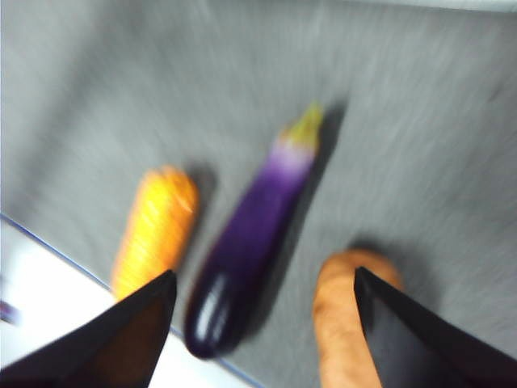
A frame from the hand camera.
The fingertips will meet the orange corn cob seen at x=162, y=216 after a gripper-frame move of 3 inches left, 2 inches down and 6 inches forward.
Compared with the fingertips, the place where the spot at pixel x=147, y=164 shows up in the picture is higher.
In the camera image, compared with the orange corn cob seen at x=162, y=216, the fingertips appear lower.
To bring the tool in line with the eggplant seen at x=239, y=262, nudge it left.
